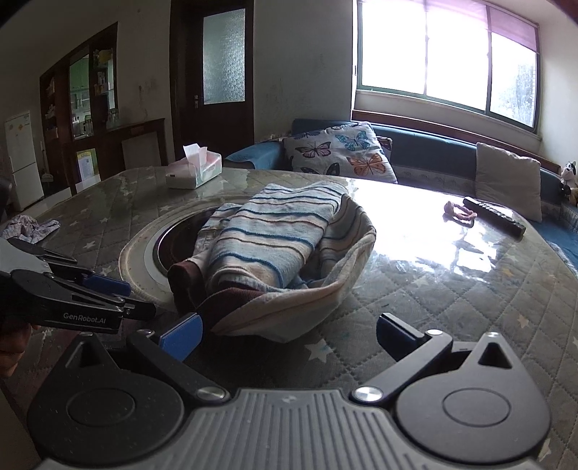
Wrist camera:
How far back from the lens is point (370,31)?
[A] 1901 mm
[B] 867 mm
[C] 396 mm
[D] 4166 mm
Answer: A
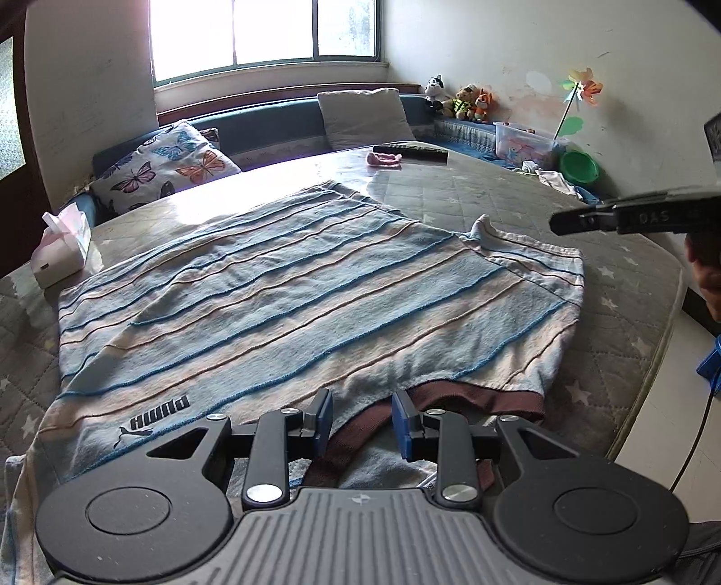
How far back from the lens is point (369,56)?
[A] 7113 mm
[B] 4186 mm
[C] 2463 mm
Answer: C
